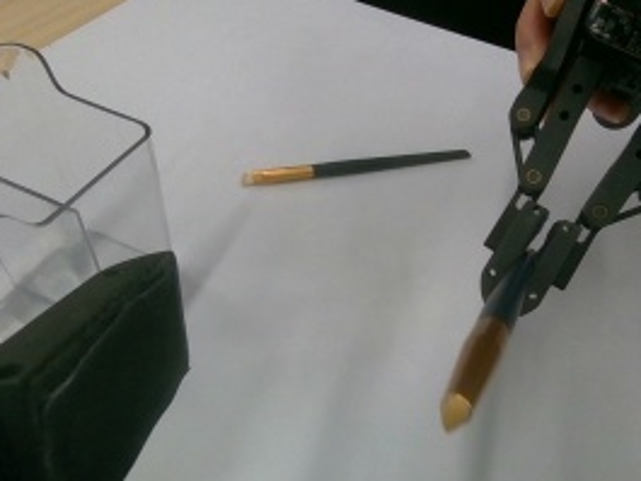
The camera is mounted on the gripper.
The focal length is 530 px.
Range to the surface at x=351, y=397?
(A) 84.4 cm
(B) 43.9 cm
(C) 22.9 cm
C
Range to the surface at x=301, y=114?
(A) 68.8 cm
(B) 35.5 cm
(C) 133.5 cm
B
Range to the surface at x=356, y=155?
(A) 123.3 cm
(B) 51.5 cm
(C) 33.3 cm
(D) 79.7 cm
C
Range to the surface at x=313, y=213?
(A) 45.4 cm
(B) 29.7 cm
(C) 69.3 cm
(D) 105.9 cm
B
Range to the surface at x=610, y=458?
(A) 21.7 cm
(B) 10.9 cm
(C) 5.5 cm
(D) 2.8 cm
A
